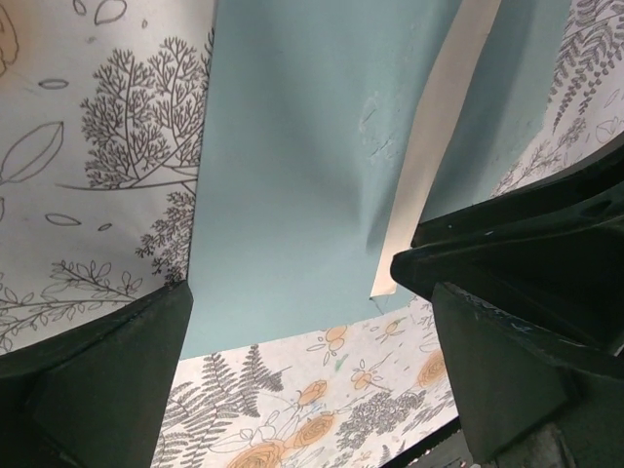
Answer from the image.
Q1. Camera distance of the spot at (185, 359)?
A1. It's about 0.170 m away.

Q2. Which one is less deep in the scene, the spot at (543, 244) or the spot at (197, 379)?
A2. The spot at (543, 244) is closer to the camera.

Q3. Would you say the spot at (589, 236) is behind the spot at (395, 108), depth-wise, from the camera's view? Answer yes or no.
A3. no

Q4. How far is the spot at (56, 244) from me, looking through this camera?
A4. About 0.121 m from the camera.

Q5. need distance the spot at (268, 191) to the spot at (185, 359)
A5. Approximately 0.078 m.

